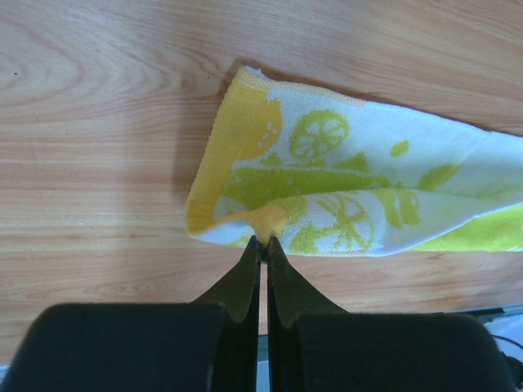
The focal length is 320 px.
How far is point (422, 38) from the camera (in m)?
0.159
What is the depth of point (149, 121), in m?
0.164
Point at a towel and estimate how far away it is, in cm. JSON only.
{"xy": [333, 173], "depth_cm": 22.5}
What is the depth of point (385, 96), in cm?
18.2
